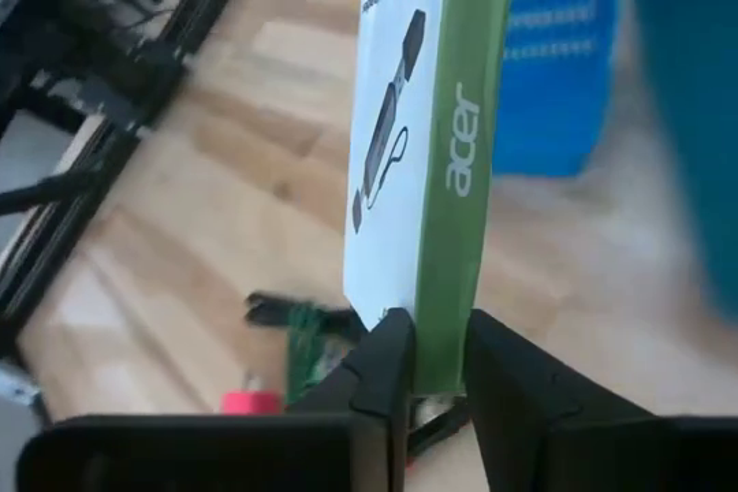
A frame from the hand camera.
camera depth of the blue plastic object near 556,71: 312 mm.
